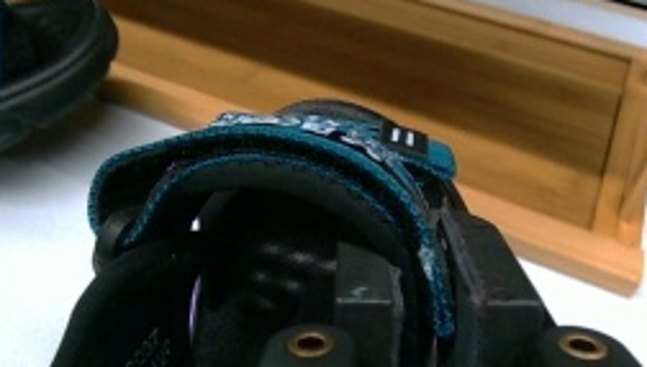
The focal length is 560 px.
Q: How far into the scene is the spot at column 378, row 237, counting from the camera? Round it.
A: 8 cm.
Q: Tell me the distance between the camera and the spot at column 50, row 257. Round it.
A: 21 cm.
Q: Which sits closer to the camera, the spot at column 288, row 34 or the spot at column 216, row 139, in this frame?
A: The spot at column 216, row 139.
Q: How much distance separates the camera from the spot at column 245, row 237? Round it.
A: 10 cm.
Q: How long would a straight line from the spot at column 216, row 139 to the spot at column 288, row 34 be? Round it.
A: 28 cm.
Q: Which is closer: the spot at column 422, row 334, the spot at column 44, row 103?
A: The spot at column 422, row 334.
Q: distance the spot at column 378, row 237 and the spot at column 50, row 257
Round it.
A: 17 cm.
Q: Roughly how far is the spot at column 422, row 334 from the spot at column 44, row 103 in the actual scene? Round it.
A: 20 cm.
